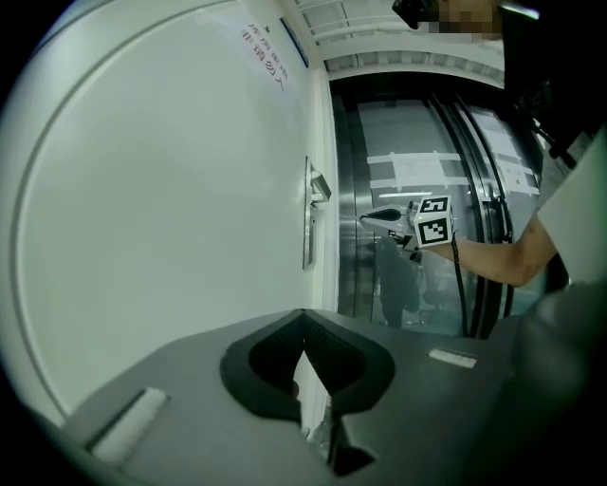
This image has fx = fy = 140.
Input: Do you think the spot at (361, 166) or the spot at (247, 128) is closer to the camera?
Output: the spot at (247, 128)
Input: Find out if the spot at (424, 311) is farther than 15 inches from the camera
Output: yes
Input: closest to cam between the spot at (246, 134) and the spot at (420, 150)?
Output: the spot at (246, 134)
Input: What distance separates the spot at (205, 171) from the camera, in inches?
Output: 5.1 inches
